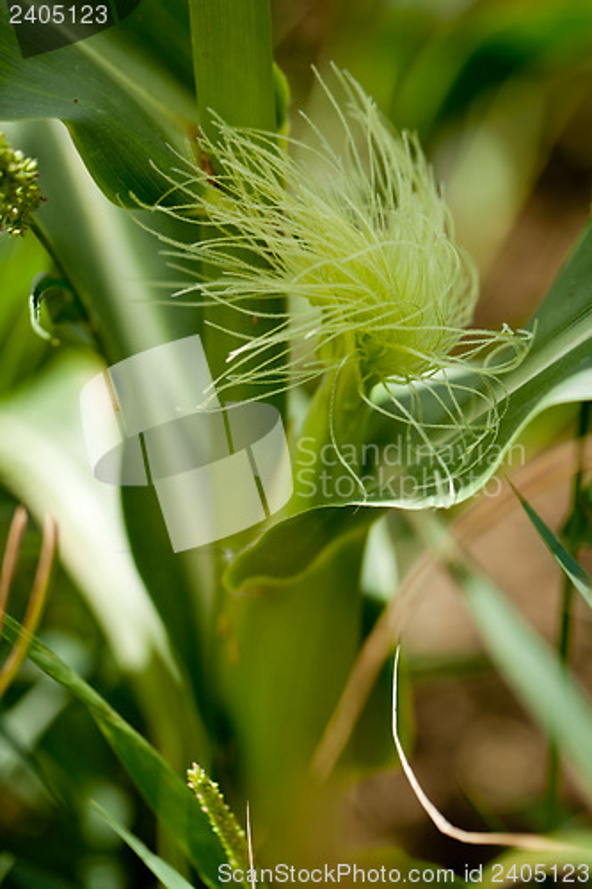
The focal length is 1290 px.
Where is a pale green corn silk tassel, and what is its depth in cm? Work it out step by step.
Pixel: (344, 269)
Edge pixels: (219, 123), (493, 432)
Span in the image = √((493 - 219)² + (432 - 123)²) = 413 px
Physical span ≈ 13.0 cm
Depth = focal length · physical span / span in the image = 1290 · 13.0 / 413 = 40.6 cm
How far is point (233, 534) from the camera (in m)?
0.429
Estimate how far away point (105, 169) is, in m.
0.389
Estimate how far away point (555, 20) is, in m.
0.482
